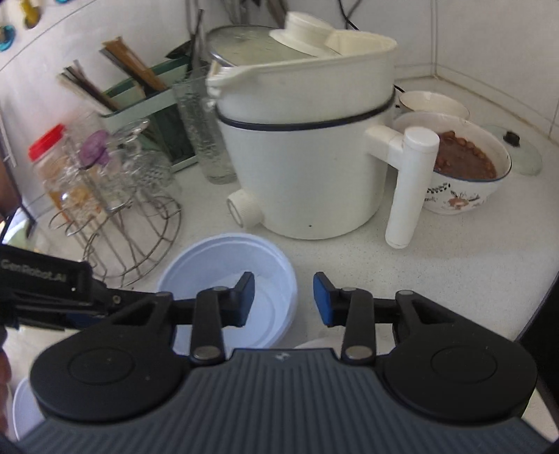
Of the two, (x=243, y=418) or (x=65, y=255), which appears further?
(x=65, y=255)

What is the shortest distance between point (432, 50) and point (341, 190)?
0.692 meters

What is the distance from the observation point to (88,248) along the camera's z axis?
0.974 feet

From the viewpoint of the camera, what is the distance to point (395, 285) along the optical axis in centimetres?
21.1

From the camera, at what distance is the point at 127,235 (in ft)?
1.009

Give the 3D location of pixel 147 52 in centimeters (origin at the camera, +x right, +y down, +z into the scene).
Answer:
(-23.6, -28.1, 34.0)

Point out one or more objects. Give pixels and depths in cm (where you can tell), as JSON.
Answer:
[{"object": "white electric pot", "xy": [307, 154], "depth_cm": 18.2}, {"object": "lid", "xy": [521, 154]}]

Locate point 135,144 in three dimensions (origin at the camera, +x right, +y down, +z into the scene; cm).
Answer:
(-16.8, -7.9, 25.2)

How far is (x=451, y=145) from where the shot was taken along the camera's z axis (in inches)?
10.50

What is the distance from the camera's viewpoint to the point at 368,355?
0.174 feet

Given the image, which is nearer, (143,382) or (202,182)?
(143,382)

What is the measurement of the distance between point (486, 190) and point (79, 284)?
310 mm

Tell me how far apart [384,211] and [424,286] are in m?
0.099

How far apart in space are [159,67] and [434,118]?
42.7 centimetres

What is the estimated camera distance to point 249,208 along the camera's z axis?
0.816 ft

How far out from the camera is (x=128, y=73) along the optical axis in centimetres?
28.8

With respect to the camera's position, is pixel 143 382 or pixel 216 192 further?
pixel 216 192

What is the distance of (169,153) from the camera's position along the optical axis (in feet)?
1.236
